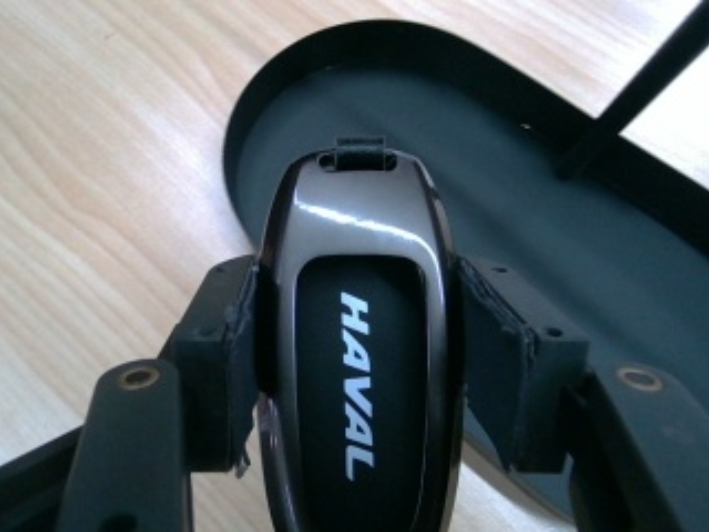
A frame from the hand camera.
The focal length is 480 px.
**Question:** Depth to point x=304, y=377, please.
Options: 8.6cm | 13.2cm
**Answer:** 8.6cm

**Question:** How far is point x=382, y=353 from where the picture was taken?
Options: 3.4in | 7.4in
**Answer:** 3.4in

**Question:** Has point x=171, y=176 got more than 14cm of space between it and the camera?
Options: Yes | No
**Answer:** Yes

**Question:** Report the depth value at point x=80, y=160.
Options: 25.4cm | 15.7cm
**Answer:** 25.4cm

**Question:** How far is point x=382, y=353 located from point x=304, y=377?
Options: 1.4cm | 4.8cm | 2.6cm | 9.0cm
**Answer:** 1.4cm

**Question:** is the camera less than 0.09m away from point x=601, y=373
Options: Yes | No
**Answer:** Yes

